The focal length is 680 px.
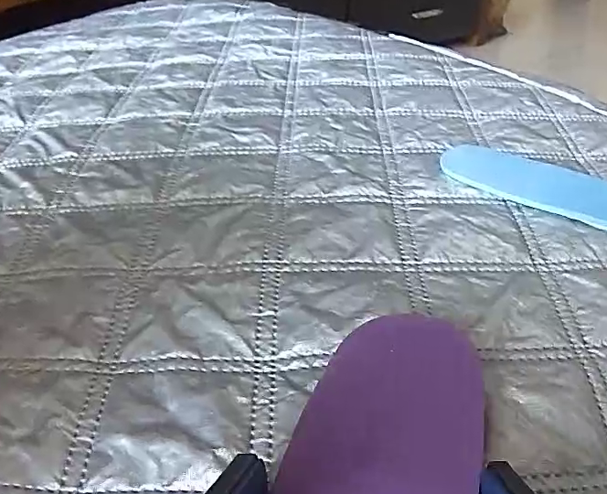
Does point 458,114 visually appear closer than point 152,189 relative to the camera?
No

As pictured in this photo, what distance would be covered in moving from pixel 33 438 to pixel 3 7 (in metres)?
0.913

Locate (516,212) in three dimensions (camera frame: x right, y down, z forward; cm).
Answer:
(8.6, -1.5, 27.1)

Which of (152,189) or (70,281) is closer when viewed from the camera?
(70,281)

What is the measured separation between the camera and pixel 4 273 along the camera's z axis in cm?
24.1

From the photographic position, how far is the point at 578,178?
0.291 m

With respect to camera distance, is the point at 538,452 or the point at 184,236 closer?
the point at 538,452

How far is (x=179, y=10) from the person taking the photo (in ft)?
1.820

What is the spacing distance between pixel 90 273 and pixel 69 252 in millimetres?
18

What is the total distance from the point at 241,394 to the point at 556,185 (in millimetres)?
175

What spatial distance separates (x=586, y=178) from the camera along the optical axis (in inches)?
11.47

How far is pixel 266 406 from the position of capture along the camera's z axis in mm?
183

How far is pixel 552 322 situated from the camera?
0.692ft

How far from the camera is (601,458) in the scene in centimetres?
16.2

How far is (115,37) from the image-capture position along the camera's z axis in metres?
0.500

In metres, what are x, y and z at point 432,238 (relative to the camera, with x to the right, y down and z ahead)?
(0.048, -0.004, 0.255)

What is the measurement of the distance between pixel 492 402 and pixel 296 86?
0.874 feet

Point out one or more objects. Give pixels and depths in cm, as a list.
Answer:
- quilted silver bench (32, 219): 27.3 cm
